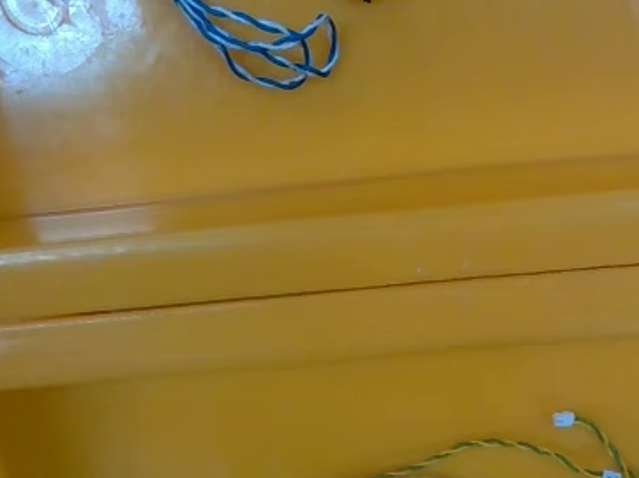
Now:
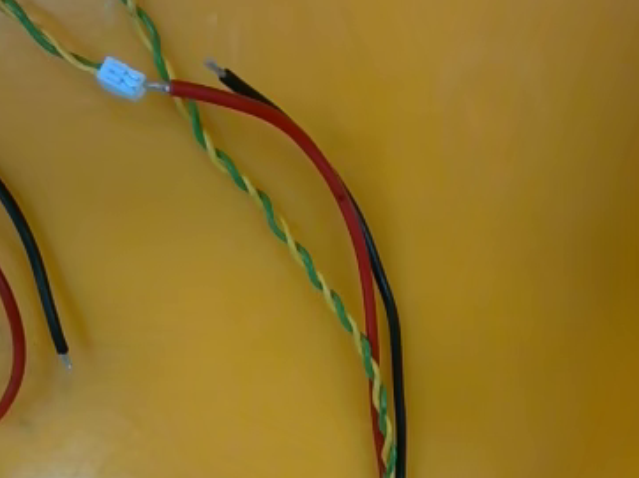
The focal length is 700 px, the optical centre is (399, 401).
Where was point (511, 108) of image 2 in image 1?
out of view
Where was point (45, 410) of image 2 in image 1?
out of view
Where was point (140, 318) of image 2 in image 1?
out of view
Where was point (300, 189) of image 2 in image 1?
out of view
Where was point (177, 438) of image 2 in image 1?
out of view
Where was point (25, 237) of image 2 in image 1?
out of view
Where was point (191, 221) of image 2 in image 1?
out of view
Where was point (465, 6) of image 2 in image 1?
out of view
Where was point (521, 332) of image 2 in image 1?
out of view
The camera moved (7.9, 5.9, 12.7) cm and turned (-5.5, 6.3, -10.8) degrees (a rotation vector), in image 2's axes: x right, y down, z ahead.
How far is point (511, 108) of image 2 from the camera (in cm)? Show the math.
Match in image 1: out of view, so can't triangulate
Estimated depth: about 10.6 cm
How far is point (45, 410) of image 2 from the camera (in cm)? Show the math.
Match in image 1: out of view, so can't triangulate
Estimated depth: about 12.8 cm
